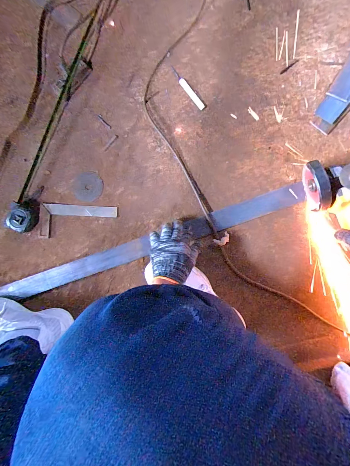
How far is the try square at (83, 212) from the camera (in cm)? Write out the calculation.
Edge pixels: (39, 216), (117, 216)
True span ≈ 19.7 cm
Apparent span = 117 − 39 = 78 px
Focal length ≈ 230 px
Distance from the camera = focal length × true span / apparent span = 230 × 19.7 / 78 = 58.1 cm
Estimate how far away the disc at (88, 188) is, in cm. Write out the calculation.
Edge pixels: (88, 171), (88, 202)
True span ≈ 7.7 cm
Apparent span = 202 − 171 = 31 px
Distance from the camera = focal length × true span / apparent span = 230 × 7.7 / 31 = 57.1 cm
